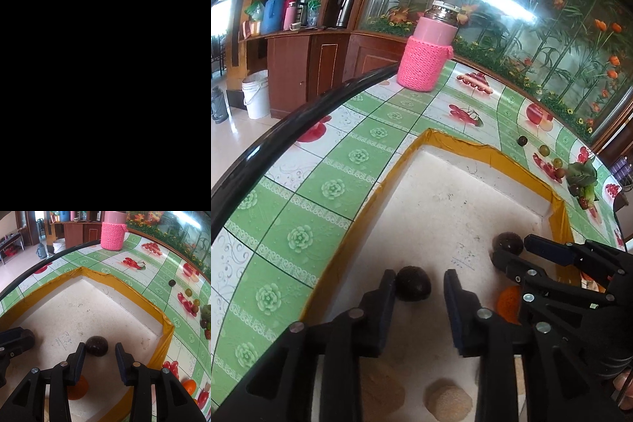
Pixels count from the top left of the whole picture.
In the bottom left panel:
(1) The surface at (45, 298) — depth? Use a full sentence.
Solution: From the viewpoint of this photo, the surface at (45, 298) is 14.3 cm away.
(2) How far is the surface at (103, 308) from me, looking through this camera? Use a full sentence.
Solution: From the lens, the surface at (103, 308) is about 15.7 cm away.
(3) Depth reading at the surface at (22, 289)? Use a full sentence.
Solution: The photo places the surface at (22, 289) at a depth of 16.0 cm.
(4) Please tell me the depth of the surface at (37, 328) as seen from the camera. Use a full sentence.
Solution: The distance between the lens and the surface at (37, 328) is 12.5 cm.
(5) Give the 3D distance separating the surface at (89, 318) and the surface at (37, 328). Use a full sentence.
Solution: The straight-line distance between the surface at (89, 318) and the surface at (37, 328) is 8.4 cm.
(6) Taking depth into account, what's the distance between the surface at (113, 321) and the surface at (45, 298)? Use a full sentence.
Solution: The surface at (45, 298) lies at a distance from the surface at (113, 321) of about 11.7 cm.
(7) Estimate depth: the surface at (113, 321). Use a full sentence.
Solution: The z-distance from the camera to the surface at (113, 321) is 14.8 cm.
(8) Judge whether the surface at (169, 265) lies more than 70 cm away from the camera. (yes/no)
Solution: no
